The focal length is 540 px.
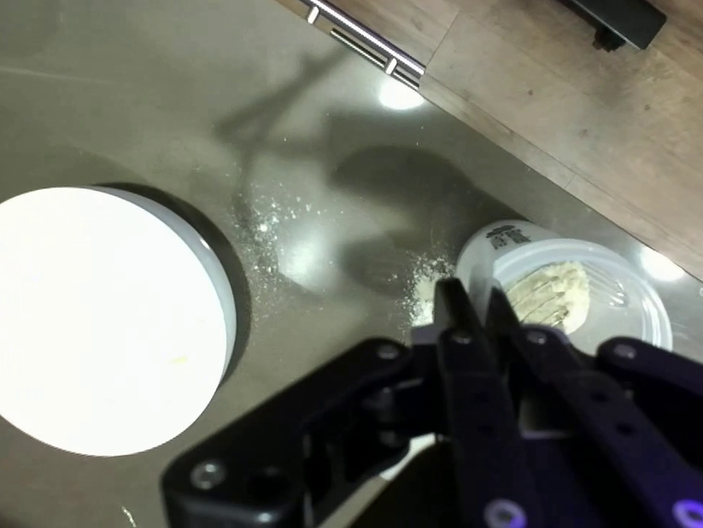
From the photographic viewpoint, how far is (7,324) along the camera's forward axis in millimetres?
332

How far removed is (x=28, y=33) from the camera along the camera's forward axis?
1.133 feet

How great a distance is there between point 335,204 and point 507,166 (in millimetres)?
114

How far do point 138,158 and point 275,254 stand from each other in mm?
109

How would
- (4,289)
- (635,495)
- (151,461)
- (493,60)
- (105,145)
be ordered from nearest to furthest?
1. (635,495)
2. (4,289)
3. (105,145)
4. (151,461)
5. (493,60)

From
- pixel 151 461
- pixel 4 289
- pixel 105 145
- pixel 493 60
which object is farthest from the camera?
pixel 493 60

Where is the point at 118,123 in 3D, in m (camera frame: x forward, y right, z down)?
(0.354, -0.150, -0.091)

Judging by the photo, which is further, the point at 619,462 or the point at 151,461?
the point at 151,461

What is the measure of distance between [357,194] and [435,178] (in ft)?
0.169

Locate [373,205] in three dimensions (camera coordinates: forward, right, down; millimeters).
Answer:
(352, 15, -38)

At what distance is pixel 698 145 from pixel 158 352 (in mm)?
1261

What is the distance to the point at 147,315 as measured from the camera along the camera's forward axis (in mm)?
339

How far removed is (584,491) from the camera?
0.082 metres

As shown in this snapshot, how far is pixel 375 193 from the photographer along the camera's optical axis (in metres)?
0.350

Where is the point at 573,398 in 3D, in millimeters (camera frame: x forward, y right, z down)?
(95, 40, 24)

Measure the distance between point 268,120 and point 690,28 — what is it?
3.793ft

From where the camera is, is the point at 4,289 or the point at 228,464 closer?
the point at 228,464

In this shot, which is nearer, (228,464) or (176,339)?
(228,464)

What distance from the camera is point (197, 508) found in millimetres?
79

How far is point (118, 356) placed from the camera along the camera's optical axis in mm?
344

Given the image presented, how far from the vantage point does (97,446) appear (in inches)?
13.23

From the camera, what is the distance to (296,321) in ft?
1.240

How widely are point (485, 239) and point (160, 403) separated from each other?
221 millimetres
